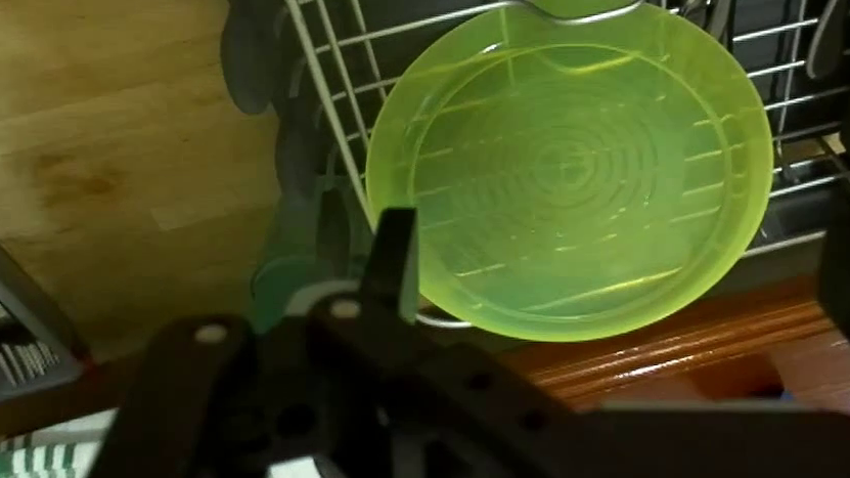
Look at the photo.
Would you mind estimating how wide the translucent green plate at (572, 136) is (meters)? 0.186
